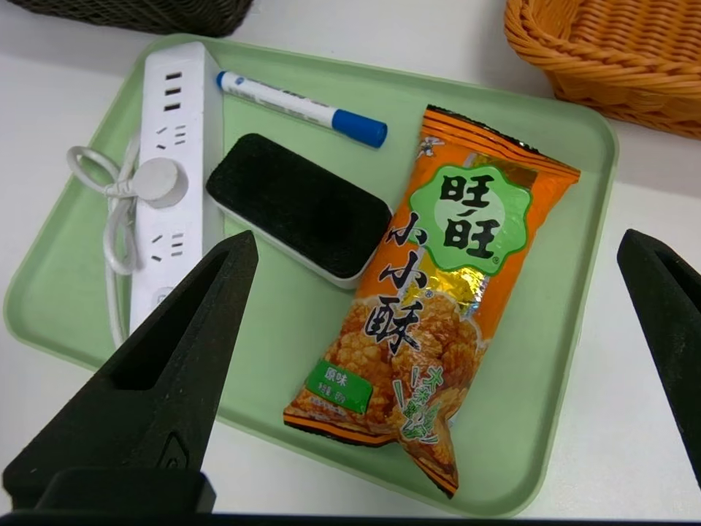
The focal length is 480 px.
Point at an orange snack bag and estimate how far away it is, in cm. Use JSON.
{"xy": [420, 313], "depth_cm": 24.6}
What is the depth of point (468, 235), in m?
0.262
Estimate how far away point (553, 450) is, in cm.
26.7
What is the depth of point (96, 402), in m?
0.069
